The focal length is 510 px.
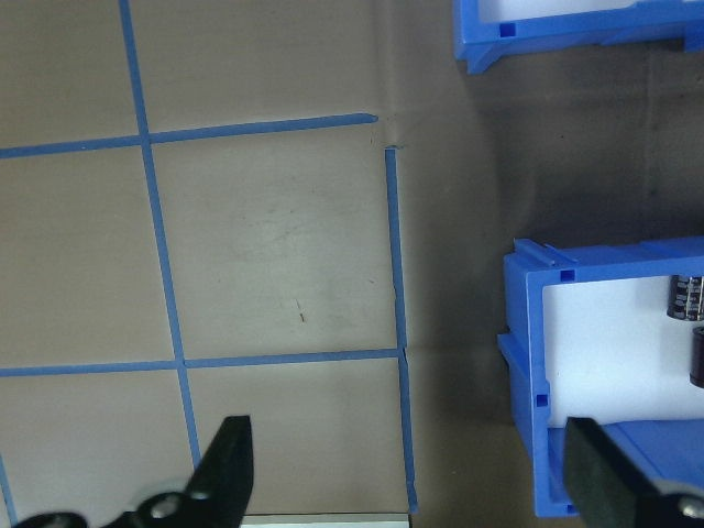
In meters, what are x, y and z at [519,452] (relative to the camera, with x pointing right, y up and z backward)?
(0.178, -0.206, -0.556)

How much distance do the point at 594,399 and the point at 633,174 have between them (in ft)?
0.73

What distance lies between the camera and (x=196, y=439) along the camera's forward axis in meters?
0.58

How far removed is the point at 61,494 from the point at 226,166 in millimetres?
449

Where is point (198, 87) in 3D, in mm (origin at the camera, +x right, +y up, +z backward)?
(-157, 176, -505)

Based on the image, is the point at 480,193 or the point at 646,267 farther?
the point at 480,193

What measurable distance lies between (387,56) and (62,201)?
37.0cm

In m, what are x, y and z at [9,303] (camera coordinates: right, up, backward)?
(-0.388, -0.043, -0.567)

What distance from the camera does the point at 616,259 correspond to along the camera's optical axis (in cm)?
40.6

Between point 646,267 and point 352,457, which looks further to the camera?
point 352,457

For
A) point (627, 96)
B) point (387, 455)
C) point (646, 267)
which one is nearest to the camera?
point (646, 267)

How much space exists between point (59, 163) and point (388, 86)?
0.35 m

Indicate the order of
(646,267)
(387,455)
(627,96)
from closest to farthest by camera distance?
1. (646,267)
2. (627,96)
3. (387,455)

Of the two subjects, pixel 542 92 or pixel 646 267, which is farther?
pixel 542 92

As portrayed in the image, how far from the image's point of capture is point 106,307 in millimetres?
559

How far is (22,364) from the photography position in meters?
0.58

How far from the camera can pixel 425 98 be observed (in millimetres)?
491

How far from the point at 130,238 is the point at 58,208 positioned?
8.2cm

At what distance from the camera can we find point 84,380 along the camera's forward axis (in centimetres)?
57.9

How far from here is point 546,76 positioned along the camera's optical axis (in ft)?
1.57

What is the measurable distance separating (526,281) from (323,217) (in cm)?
21.7

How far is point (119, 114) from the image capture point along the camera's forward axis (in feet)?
1.69

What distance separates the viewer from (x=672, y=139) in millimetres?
480
